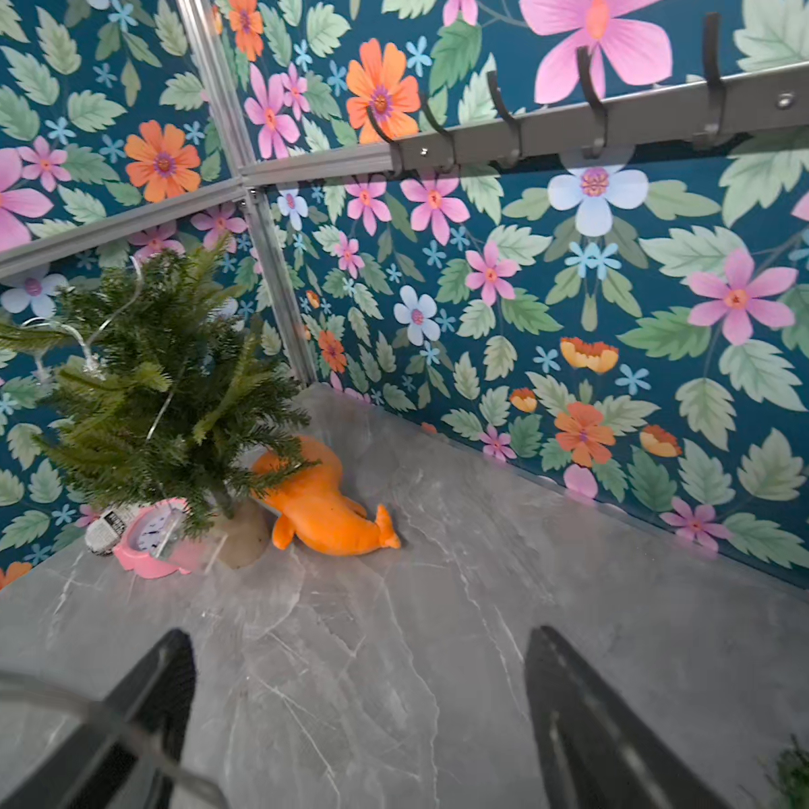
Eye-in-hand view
Prompt: how much left or right till im lined up with the tree located at (197, 375)
Answer in m. Round it. Format: JSON Use signs: + is right.
Response: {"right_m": -0.16}

Prompt: tcp to the tree located at (197, 375) along the approach axis, how far
Answer in m. Round it. Format: JSON
Response: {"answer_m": 0.37}

